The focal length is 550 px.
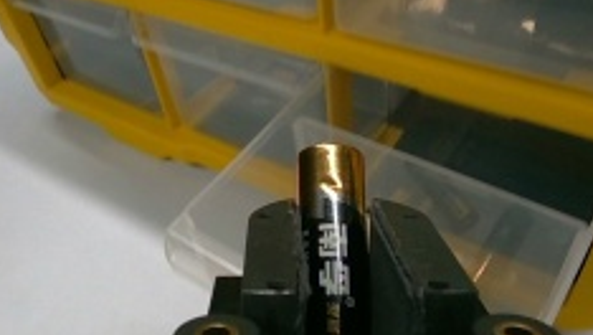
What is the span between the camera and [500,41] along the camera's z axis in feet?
0.619

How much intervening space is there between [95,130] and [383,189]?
0.262m

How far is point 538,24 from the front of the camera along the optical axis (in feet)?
0.581

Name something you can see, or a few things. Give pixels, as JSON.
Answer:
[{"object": "clear drawer", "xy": [472, 214]}]

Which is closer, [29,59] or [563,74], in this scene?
[563,74]

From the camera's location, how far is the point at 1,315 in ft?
0.954

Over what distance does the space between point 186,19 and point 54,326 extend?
0.171 m

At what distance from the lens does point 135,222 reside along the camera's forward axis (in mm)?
329

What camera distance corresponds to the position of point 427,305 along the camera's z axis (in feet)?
0.211

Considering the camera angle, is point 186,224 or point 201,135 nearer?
point 186,224

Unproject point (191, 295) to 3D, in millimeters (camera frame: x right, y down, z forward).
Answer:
(-55, 68, 285)

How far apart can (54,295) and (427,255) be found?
0.276 metres

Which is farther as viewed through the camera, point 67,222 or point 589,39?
point 67,222

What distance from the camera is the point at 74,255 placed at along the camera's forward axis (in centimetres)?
31.5

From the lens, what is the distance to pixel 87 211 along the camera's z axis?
341 millimetres

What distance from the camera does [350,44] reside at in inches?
8.66

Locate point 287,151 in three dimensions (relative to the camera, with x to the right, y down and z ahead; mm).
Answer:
(-4, -6, 222)

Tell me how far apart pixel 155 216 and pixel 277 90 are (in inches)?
4.96
